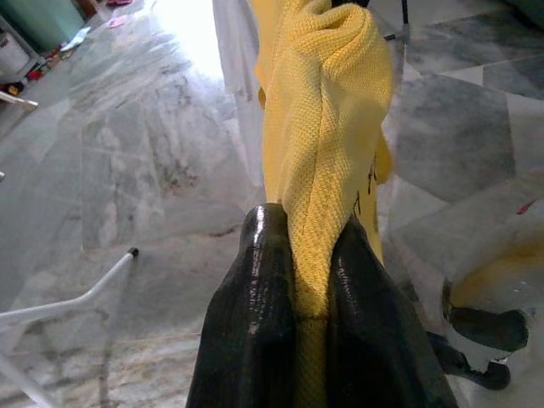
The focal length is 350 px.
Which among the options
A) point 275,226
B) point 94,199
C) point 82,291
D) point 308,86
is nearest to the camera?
point 275,226

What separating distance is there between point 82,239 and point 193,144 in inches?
19.63

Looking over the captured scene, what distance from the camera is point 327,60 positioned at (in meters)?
0.10

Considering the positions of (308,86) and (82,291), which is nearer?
(308,86)

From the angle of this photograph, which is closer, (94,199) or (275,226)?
(275,226)

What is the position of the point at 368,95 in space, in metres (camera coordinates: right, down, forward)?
(0.029, -0.034, 0.108)

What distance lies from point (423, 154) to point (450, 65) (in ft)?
1.37

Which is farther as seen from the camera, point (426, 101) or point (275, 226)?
point (426, 101)

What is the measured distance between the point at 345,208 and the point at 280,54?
66 mm

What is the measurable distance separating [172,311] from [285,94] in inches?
36.05

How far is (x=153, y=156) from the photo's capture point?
1.29 meters

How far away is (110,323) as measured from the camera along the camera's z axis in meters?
0.94

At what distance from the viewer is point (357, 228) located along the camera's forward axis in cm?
7.5

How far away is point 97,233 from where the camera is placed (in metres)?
1.14

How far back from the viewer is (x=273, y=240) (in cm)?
6.8

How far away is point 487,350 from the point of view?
438 mm

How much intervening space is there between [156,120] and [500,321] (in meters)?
1.37

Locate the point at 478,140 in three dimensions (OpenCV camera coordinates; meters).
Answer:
(0.589, -0.183, 1.000)

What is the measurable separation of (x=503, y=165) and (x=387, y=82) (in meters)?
1.01

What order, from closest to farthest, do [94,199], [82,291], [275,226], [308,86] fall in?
[275,226] < [308,86] < [82,291] < [94,199]

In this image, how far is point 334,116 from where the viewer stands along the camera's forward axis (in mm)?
88

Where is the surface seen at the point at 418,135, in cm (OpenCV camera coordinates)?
(43.9, -21.0, 106.2)

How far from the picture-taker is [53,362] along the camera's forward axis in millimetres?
916
